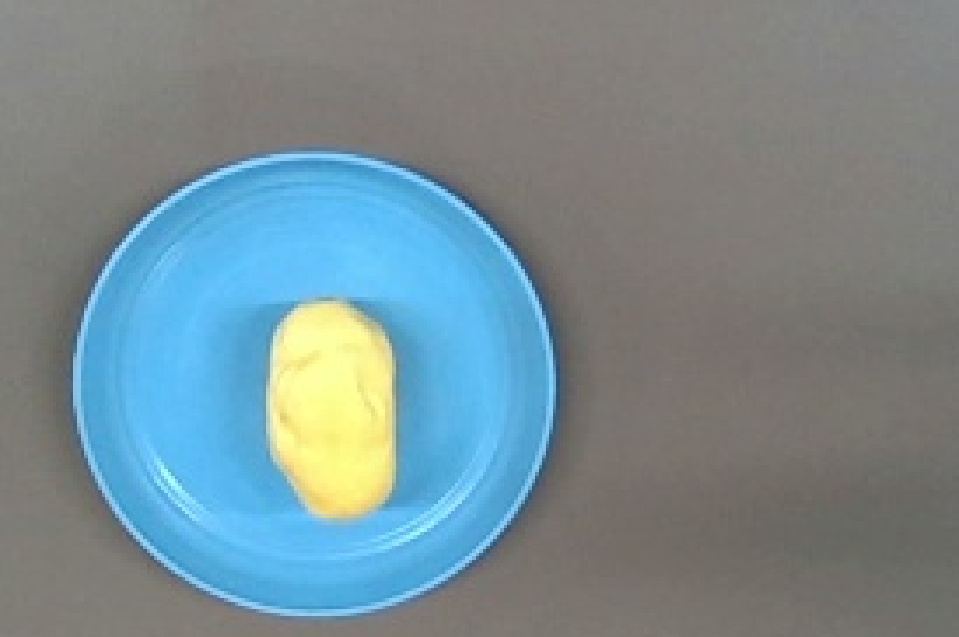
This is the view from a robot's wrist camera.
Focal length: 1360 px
Query: I'm about to grab the plate. How wide is it?
[A] 19.8 centimeters [B] 30.2 centimeters
Result: [A] 19.8 centimeters
